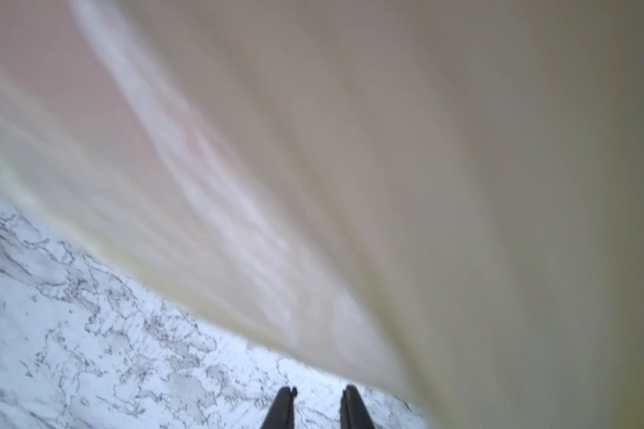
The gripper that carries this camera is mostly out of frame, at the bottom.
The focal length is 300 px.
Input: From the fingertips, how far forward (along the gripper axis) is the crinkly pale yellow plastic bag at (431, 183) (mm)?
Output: 54 mm or so.
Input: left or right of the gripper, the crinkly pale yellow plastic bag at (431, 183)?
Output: Right!
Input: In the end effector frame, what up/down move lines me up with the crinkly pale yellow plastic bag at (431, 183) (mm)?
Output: 54 mm up in the wrist view.
